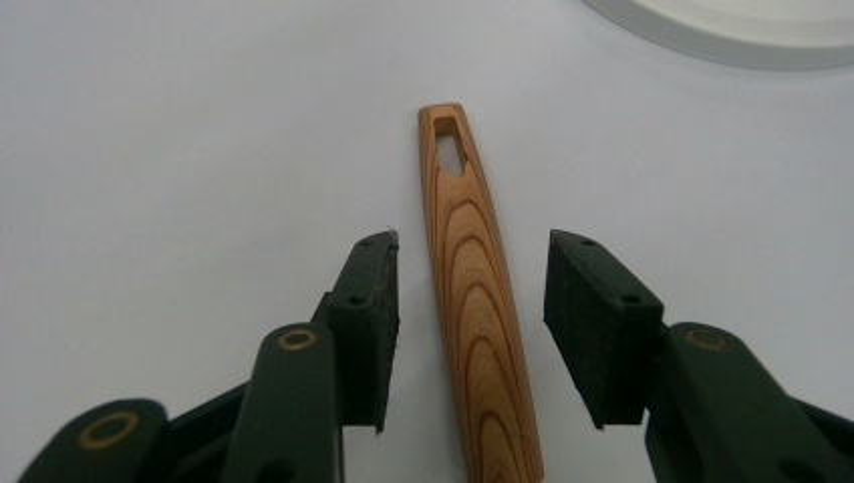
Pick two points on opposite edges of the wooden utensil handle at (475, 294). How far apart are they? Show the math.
Physical size ~ 2.1 cm
Edges: (438, 301), (509, 288)
Apparent size = sqrt((509 - 438)**2 + (301 - 288)**2) = 72 px
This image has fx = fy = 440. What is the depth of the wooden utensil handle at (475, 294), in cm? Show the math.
Distance from the camera = focal length * physical size / apparent size = 440 * 2.1 / 72 = 12.8 cm
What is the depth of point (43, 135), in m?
0.155
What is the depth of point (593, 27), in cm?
16.4
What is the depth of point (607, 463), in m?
0.129
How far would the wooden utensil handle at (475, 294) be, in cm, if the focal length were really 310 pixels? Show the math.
Distance from the camera = focal length * physical size / apparent size = 310 * 2.1 / 72 = 9.0 cm
